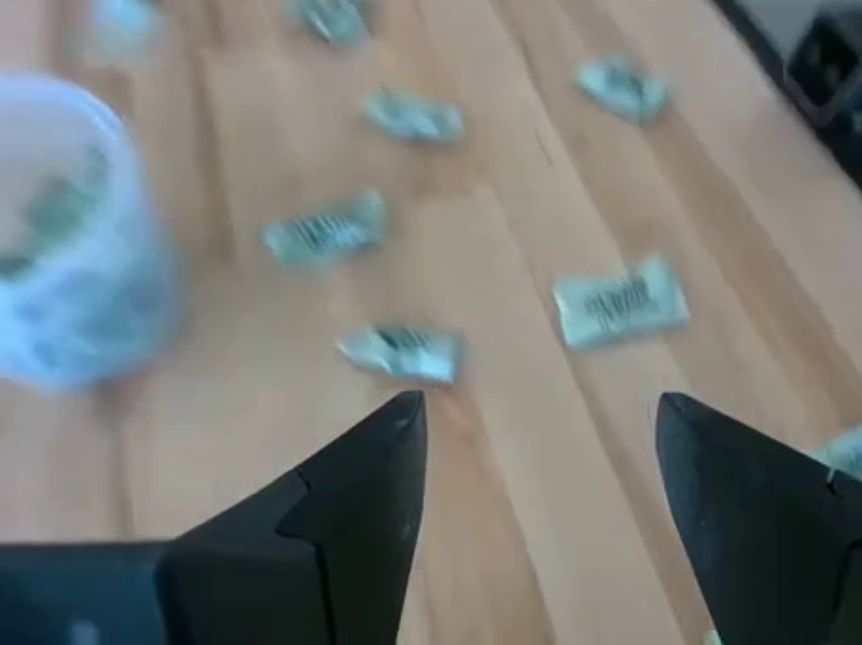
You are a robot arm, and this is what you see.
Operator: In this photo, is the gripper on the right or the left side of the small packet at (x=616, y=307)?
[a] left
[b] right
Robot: [a] left
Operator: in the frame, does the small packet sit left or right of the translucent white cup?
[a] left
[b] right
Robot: [b] right
